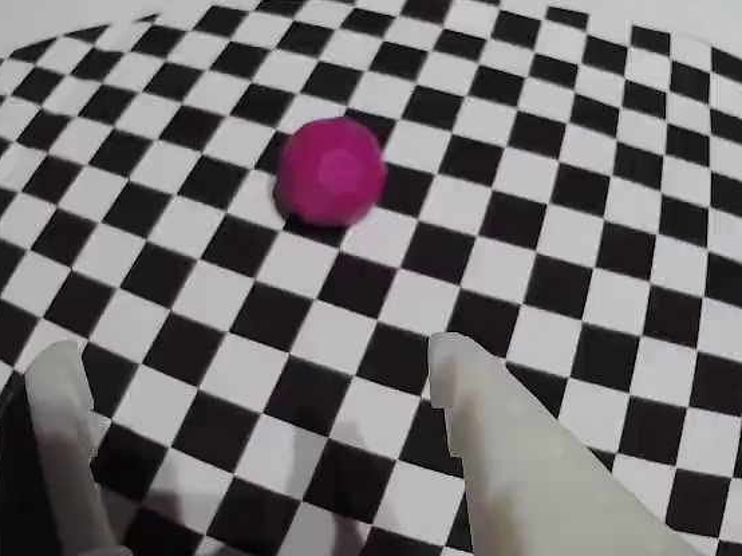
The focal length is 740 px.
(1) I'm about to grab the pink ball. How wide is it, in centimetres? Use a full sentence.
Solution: Side to side, the width of the pink ball is about 3.3 centimetres.
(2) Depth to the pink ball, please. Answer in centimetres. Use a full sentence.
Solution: The camera depth at the pink ball is 21.7 centimetres.
